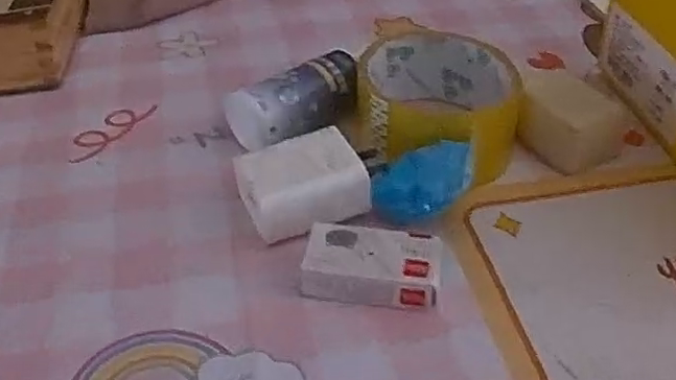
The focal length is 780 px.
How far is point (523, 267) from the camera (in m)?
0.335
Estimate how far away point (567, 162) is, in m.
0.382
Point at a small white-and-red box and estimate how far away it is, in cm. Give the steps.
Location: (374, 264)
Edges: (304, 259), (440, 273)
Size in pixels = sqrt((440 - 304)^2 + (273 - 259)^2) = 137 px
True size: about 5.6 cm
Distance = focal length * true size / size in pixels = 780 * 5.6 / 137 = 31.9 cm
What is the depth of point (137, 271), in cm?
34.2
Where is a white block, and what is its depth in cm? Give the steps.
Location: (301, 184)
Edges: (243, 205), (365, 165)
Size in pixels = sqrt((365 - 243)^2 + (205 - 165)^2) = 128 px
True size: about 5.7 cm
Distance = focal length * true size / size in pixels = 780 * 5.7 / 128 = 34.7 cm
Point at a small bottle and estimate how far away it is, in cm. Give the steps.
Location: (290, 100)
Edges: (229, 128), (355, 79)
Size in pixels = sqrt((355 - 229)^2 + (128 - 79)^2) = 135 px
True size: about 7.2 cm
Distance = focal length * true size / size in pixels = 780 * 7.2 / 135 = 41.6 cm
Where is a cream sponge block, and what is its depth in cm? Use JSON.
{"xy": [573, 121], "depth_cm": 37.2}
